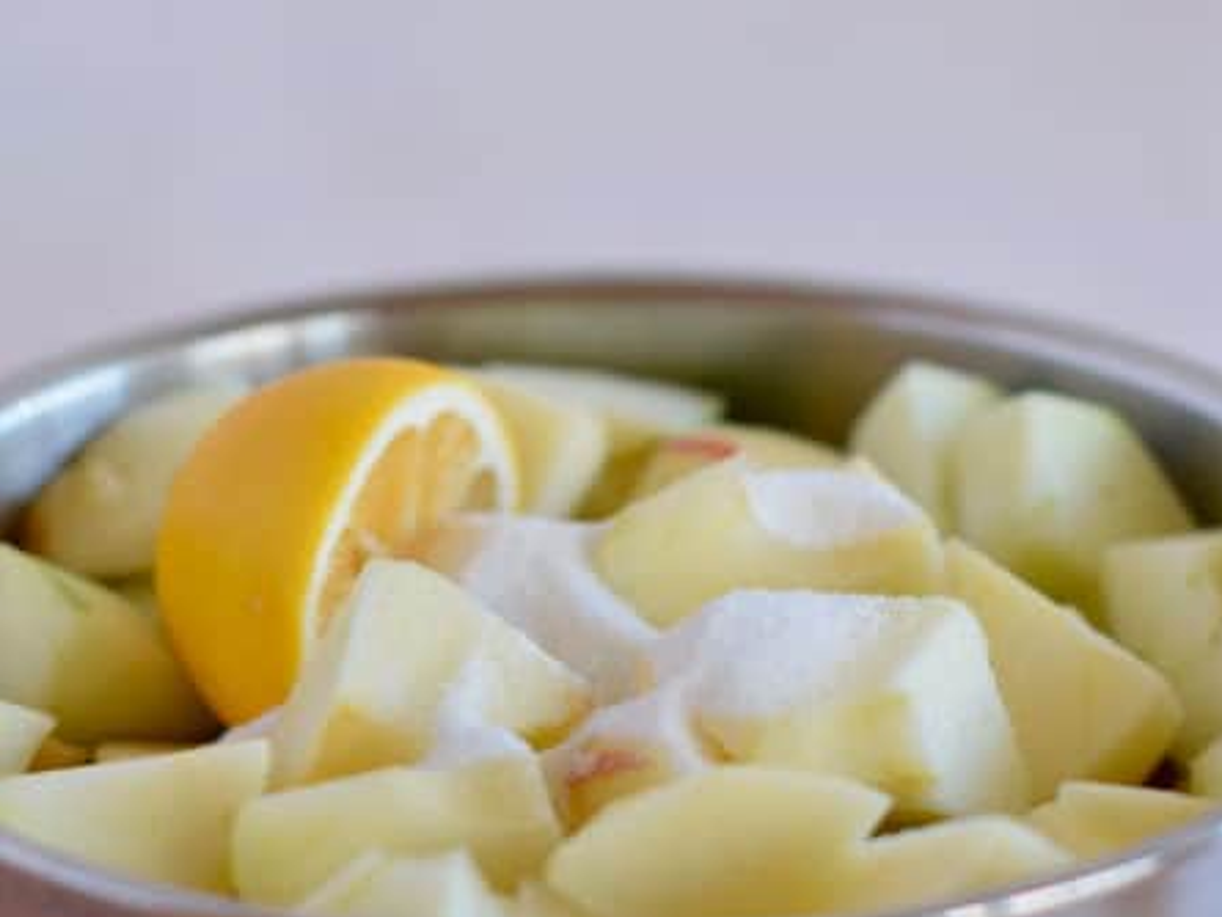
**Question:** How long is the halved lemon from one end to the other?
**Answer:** 0.064 m.

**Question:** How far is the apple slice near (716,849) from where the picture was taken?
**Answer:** 0.578 m.

